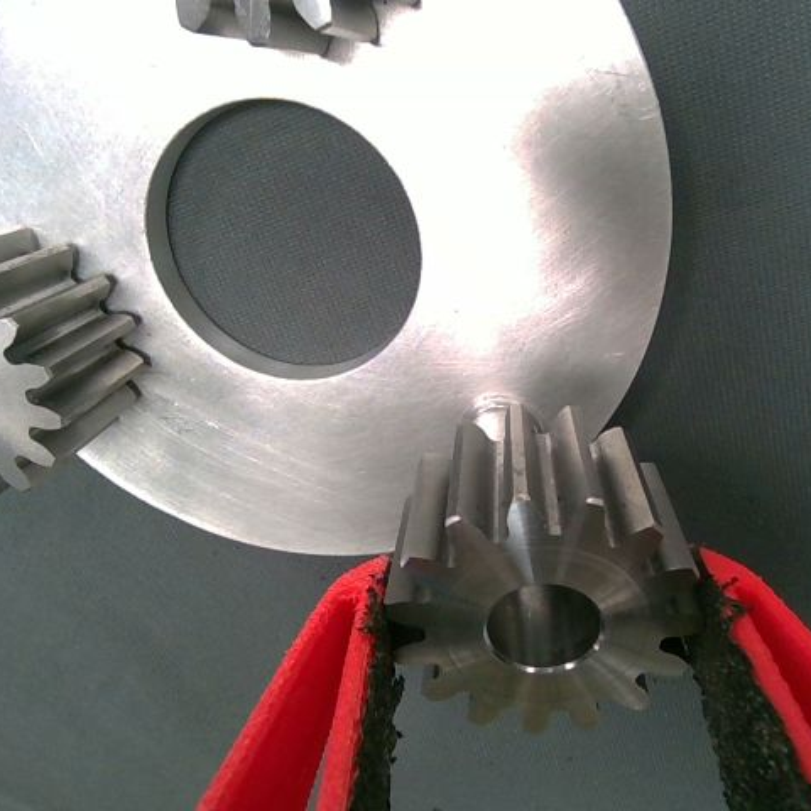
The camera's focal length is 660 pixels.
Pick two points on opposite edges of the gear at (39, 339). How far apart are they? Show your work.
Physical size ≈ 3.9 cm
Edge pixels: (39, 247), (39, 475)
Apparent size = 475 - 247 = 228 px
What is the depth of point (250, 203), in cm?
11.9
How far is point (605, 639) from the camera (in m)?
0.086
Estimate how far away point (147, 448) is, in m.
0.137
